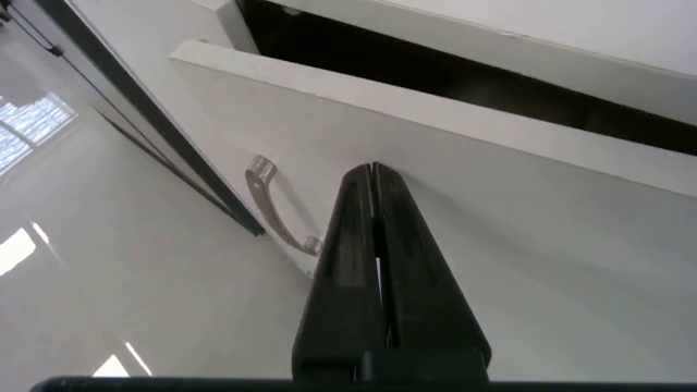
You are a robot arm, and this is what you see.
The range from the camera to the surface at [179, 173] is 47.6 inches.
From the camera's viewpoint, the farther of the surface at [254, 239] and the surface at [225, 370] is the surface at [254, 239].
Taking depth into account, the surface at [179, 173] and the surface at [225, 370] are 25.8 inches apart.
